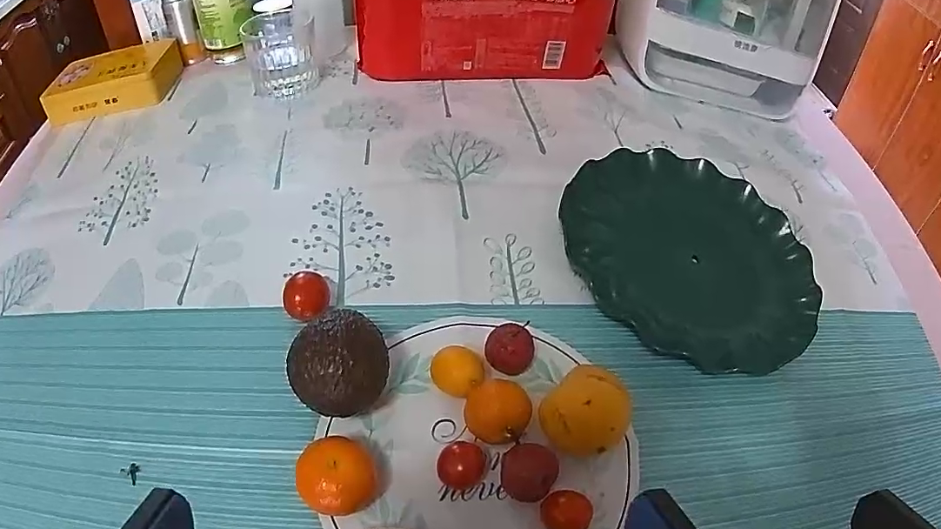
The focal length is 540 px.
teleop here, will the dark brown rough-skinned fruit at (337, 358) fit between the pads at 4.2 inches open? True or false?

true

